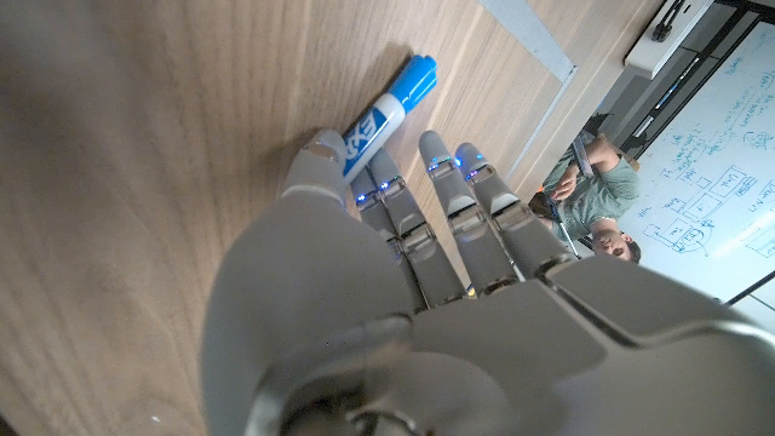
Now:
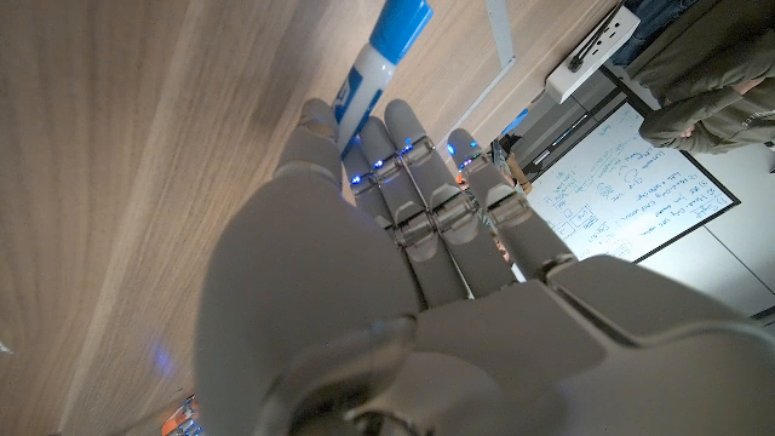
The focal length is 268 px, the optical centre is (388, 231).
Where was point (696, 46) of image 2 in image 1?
out of view
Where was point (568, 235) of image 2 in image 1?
[713, 209]
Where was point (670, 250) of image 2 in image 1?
out of view
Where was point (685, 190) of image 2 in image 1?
out of view
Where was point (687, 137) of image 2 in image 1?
out of view
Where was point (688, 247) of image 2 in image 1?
out of view
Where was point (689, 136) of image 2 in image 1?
out of view
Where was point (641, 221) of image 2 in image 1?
out of view
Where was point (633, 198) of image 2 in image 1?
out of view
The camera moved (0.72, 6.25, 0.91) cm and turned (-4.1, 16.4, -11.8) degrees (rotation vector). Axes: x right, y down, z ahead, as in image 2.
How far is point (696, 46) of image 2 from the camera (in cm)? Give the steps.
Same point in image 1: out of view, so can't triangulate
Depth by eye: about 105.1 cm
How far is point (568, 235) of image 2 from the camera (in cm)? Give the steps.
Same point in image 1: (713, 209)
Lens distortion: small
Corrected for the turn = (713, 209) rotated by (4.1, -16.4, 11.8) degrees = (570, 242)
Parallax in y = 242 - 235 = 7 px, too small to triangulate
Depth by eye: about 190.0 cm
